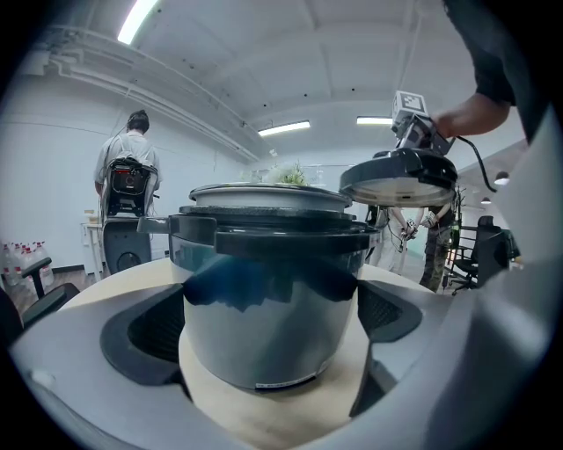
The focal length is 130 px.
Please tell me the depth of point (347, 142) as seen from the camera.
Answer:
Around 3.19 m.
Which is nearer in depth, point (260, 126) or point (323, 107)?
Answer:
Point (323, 107).
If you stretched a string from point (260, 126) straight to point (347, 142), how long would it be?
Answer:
Around 2.61 m.
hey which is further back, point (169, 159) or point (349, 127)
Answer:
Point (349, 127).
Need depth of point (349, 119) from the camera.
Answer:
Around 2.78 m.
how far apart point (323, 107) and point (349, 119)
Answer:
Around 0.89 m.
